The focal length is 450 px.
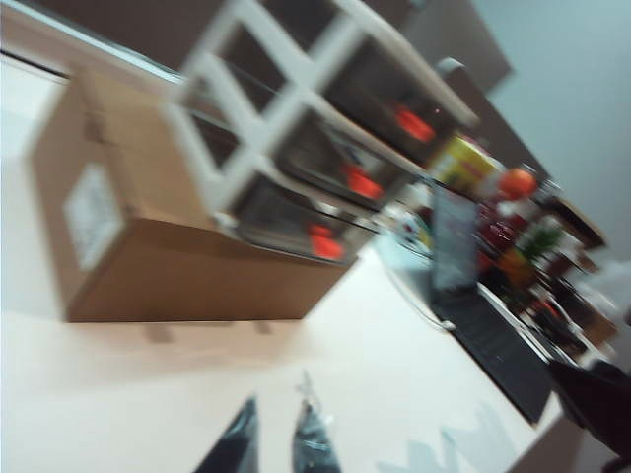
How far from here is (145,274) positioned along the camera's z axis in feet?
0.928

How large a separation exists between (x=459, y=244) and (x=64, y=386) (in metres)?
0.739

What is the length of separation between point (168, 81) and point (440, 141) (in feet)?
1.717

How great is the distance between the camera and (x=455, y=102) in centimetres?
31.7

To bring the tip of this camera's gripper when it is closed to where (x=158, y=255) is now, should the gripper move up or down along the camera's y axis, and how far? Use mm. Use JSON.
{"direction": "up", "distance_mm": 27}

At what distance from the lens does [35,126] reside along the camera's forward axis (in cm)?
41.0

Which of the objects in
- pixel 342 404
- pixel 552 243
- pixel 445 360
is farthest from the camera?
pixel 552 243

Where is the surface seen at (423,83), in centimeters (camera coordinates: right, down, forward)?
(6.3, -9.8, 28.3)

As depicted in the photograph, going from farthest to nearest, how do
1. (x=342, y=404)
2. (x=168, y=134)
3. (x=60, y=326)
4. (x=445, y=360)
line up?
1. (x=445, y=360)
2. (x=342, y=404)
3. (x=168, y=134)
4. (x=60, y=326)

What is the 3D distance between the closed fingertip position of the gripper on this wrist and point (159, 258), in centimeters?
20.8

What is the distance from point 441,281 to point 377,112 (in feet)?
1.745

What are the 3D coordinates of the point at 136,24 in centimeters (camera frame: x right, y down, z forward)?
(-26.0, -29.7, 62.6)

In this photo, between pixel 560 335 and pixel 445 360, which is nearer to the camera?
pixel 445 360

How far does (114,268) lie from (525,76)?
199.6 centimetres

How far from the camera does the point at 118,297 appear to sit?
28.5 centimetres

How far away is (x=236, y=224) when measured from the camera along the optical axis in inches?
11.67

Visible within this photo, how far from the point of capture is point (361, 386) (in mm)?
445

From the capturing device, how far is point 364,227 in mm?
370

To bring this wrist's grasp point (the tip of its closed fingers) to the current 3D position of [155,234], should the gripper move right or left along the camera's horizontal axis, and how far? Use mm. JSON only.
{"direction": "left", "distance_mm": 89}

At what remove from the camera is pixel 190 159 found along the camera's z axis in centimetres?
33.8

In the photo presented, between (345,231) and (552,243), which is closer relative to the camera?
(345,231)

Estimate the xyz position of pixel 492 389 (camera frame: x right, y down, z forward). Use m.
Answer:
(0.250, 0.225, 0.666)

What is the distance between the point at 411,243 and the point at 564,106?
4.242ft

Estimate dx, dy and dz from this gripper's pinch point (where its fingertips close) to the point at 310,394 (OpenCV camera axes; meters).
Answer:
(-0.003, 0.097, 0.291)

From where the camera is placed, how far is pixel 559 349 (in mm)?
1113

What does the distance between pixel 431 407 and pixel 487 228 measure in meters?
0.659

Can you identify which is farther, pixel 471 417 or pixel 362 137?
pixel 471 417
